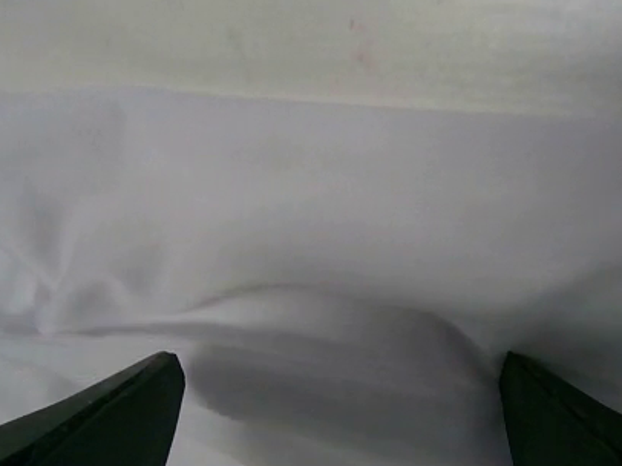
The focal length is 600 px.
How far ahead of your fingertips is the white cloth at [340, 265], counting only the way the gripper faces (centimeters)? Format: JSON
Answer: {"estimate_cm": 2.4}
